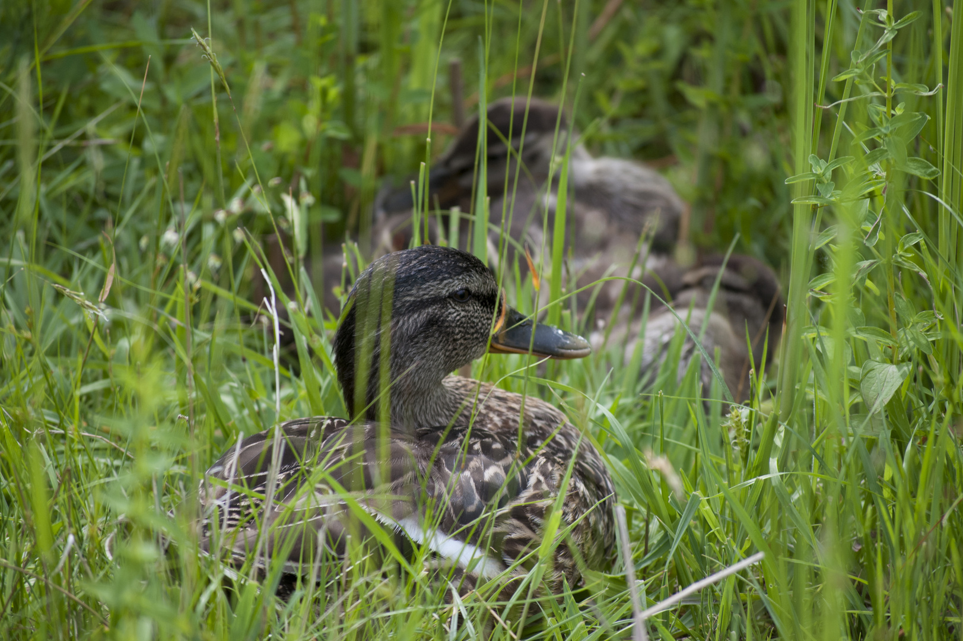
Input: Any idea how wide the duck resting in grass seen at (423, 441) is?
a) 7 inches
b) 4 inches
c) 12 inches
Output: a)
